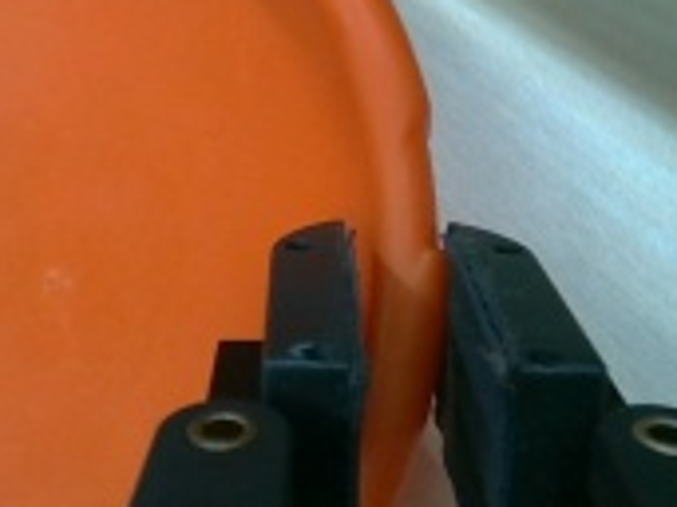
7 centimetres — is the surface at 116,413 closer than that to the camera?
No
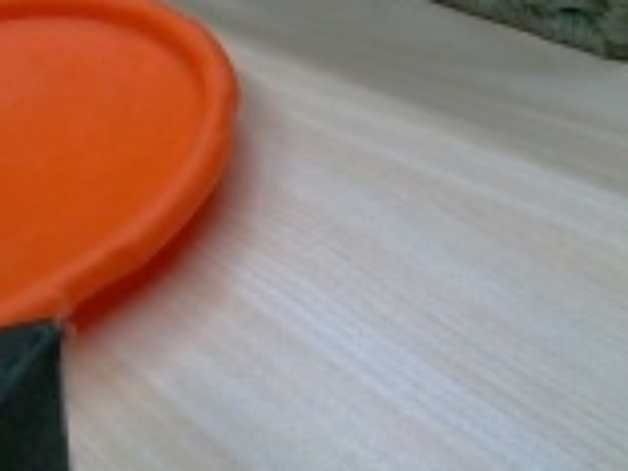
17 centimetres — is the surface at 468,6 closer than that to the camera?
No
